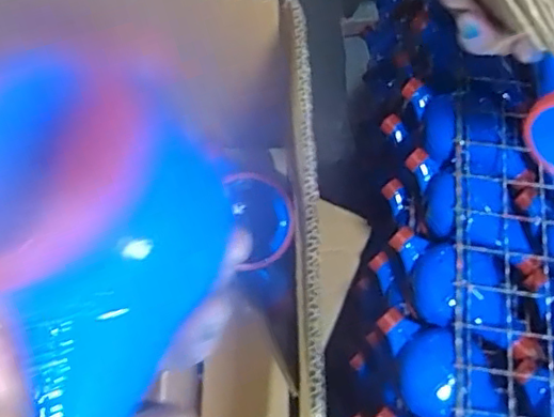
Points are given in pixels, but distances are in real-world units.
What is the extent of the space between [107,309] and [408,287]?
1.573 ft

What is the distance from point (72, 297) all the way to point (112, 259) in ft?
0.06

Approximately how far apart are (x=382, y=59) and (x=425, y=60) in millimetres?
347

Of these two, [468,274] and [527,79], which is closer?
[468,274]

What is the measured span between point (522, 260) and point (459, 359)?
12.2cm

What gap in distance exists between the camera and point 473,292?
577mm

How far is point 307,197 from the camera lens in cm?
36.4

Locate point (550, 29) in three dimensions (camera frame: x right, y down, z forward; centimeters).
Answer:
(14.3, -9.4, 32.1)

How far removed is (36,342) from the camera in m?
0.20

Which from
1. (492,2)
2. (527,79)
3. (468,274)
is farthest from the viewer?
(527,79)

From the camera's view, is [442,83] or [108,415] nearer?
[108,415]

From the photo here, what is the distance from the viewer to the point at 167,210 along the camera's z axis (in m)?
0.22

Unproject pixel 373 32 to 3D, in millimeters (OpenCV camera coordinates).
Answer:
(172, -314, 1106)

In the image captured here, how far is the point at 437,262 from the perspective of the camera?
1.940ft

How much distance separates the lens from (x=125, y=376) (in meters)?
0.21

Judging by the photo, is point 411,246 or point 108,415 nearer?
point 108,415

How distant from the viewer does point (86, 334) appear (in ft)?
0.69

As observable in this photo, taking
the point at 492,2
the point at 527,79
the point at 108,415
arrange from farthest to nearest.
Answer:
the point at 527,79
the point at 492,2
the point at 108,415

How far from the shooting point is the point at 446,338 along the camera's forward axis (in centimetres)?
56.9

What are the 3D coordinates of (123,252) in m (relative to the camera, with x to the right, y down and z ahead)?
(-0.052, 0.015, 0.219)

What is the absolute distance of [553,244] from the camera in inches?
23.34

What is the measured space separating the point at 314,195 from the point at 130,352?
0.17 m
